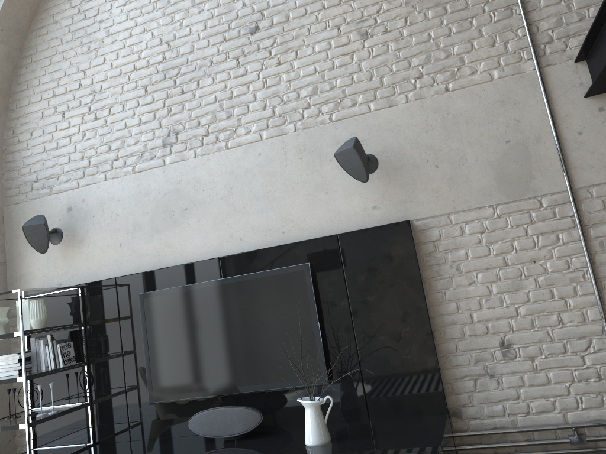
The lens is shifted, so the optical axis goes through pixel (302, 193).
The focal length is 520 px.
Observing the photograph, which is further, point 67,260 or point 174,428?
point 67,260

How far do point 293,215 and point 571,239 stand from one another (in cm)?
175

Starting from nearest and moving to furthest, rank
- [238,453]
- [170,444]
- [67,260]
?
[238,453] < [170,444] < [67,260]

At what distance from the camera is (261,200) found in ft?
12.3

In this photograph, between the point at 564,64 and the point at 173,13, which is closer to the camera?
the point at 564,64

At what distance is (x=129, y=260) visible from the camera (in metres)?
4.04

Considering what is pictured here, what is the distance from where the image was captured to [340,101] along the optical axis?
367cm

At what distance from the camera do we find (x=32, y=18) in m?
4.69

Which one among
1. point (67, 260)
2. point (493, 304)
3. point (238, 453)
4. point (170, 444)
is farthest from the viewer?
point (67, 260)

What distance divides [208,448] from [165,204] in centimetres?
175

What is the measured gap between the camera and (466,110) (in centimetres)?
339

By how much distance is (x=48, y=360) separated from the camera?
379 cm

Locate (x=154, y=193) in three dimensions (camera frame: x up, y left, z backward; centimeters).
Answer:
(0, 115, -405)

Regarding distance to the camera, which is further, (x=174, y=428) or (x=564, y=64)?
(x=174, y=428)

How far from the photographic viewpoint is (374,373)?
326 cm

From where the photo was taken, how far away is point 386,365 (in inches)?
128

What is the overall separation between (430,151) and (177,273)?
6.49 ft

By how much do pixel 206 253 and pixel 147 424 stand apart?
127 centimetres

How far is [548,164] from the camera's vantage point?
319 centimetres

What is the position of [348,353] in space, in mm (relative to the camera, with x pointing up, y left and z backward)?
(-1020, -292, -3329)

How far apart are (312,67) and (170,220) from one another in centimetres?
156

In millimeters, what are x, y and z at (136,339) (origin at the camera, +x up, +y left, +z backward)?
(-1067, 1216, -3824)

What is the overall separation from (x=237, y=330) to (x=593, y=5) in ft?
10.1
